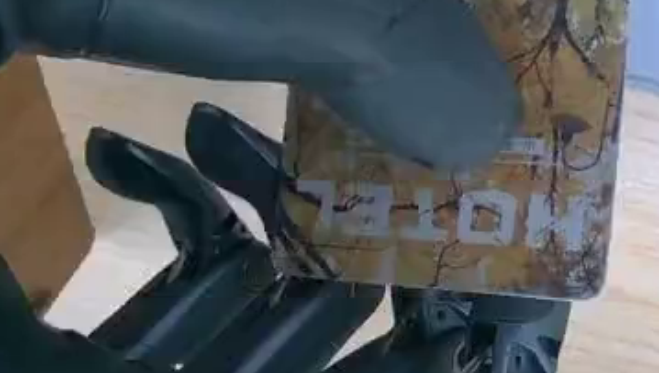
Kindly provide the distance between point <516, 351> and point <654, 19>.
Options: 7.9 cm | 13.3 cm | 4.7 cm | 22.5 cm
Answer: 7.9 cm
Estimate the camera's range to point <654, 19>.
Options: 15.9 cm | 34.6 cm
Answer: 15.9 cm
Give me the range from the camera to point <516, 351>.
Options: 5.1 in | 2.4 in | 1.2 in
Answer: 5.1 in
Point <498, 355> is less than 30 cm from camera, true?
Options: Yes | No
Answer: Yes
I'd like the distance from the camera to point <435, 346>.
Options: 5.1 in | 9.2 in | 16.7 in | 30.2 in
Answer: 5.1 in
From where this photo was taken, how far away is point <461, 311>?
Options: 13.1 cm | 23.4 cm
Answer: 13.1 cm
